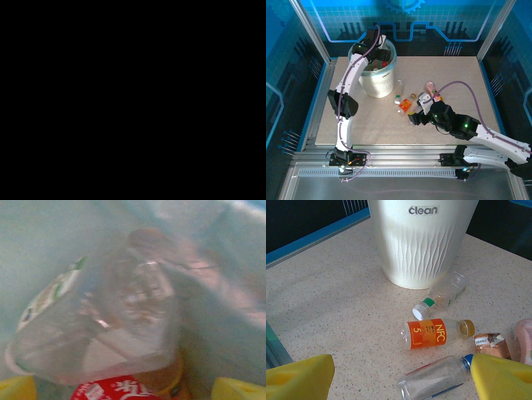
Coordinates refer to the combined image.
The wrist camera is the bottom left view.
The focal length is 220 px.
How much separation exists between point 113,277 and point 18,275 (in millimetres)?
58

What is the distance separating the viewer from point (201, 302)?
126mm

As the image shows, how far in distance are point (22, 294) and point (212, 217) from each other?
0.395 ft

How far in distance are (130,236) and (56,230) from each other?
0.038 m

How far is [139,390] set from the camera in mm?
141

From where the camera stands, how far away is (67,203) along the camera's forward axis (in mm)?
97

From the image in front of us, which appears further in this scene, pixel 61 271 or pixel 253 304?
pixel 61 271

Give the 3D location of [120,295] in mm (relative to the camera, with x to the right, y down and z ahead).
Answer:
(-8, -2, 141)

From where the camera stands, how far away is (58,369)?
14.9 centimetres

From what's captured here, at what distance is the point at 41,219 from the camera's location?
4.07 inches

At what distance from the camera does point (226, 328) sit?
0.123 metres

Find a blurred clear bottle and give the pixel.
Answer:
(108, 320)

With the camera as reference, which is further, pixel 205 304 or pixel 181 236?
pixel 205 304

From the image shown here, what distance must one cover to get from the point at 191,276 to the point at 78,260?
65 millimetres

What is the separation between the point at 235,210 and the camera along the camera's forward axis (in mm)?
76

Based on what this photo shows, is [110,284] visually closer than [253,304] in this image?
No

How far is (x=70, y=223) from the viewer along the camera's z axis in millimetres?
107

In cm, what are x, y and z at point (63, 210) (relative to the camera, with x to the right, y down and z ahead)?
(-3.2, -4.1, 10.0)
